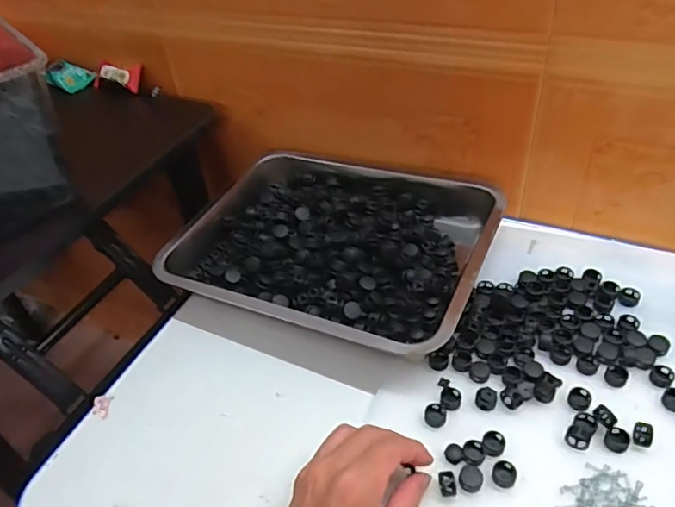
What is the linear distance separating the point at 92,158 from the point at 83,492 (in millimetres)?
493

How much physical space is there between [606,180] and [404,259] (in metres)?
0.217

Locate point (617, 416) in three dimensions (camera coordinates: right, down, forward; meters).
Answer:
(0.216, 0.125, 0.425)

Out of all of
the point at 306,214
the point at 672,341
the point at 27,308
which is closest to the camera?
the point at 672,341

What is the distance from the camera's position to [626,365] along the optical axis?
0.457 meters

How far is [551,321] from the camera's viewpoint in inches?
19.42

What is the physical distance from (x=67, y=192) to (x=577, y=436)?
1.679ft

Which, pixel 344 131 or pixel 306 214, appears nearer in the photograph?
pixel 306 214

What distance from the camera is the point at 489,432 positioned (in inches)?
16.58

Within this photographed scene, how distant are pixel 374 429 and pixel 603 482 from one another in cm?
16.9

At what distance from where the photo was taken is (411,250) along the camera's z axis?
1.803 ft

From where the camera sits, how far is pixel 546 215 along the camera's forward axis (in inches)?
24.12

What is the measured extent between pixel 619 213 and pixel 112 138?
0.632m

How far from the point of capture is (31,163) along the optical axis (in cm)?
52.0

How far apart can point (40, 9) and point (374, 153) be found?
18.85 inches

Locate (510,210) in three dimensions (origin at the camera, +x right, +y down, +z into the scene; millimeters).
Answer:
(196, -48, 624)

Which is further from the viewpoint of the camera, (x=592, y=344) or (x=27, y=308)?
(x=27, y=308)

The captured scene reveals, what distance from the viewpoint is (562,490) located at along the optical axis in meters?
0.394

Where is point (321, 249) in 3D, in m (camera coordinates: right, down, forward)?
(-0.016, -0.004, 0.554)

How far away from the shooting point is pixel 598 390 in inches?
17.64

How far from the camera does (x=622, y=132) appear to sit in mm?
514

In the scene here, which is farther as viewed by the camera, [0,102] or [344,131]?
[344,131]

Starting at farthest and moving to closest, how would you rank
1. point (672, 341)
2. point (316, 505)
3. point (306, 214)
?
point (306, 214), point (672, 341), point (316, 505)
